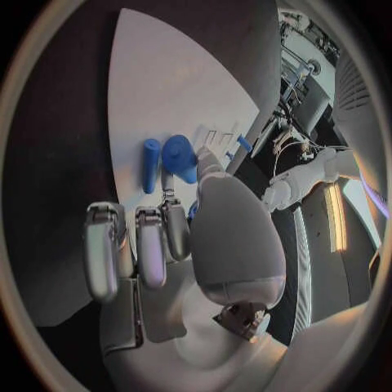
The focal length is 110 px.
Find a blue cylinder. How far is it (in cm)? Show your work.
Location: (150, 163)
Opposite edges: (150, 139), (150, 193)
Size in the image = 193 - 139 = 54 px
Real size ≈ 4.7 cm
Distance from the camera = focal length · real size / size in the image = 110 · 4.7 / 54 = 9.6 cm
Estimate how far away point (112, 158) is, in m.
0.074
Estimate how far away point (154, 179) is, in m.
0.106
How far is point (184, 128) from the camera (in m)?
0.114
